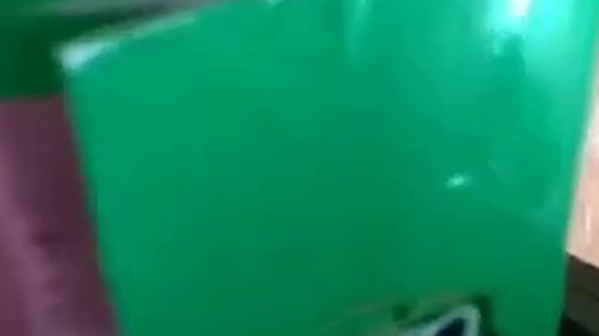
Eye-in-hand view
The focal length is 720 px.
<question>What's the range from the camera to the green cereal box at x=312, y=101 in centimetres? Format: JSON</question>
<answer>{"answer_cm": 4.8}</answer>
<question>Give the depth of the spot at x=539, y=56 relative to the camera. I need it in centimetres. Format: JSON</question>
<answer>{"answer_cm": 5.3}</answer>
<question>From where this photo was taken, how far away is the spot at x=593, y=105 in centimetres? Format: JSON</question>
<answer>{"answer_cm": 20.2}</answer>
